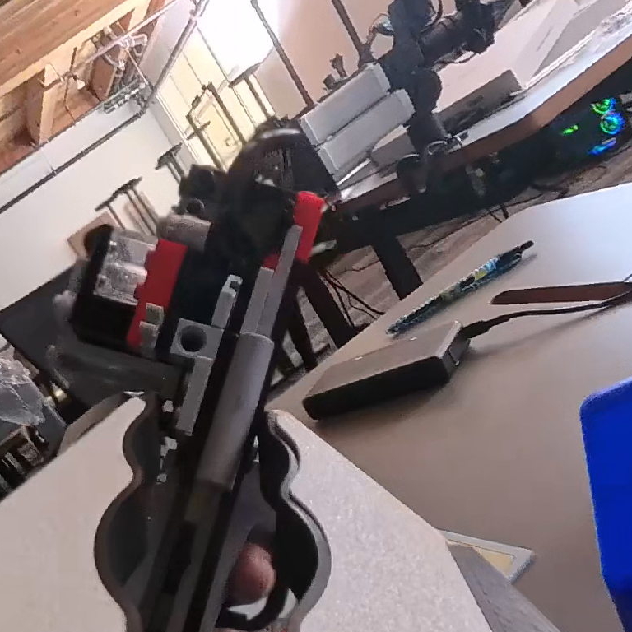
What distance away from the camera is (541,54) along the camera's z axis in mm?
1537

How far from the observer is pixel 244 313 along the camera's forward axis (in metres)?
0.135

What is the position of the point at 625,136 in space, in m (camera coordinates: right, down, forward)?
(1.608, -0.875, 4.211)

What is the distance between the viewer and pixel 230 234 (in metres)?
0.136

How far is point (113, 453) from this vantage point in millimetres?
107

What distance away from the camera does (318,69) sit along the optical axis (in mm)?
5560

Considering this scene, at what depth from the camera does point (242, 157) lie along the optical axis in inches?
5.36

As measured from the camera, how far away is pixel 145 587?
0.131 meters

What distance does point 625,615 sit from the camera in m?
0.172
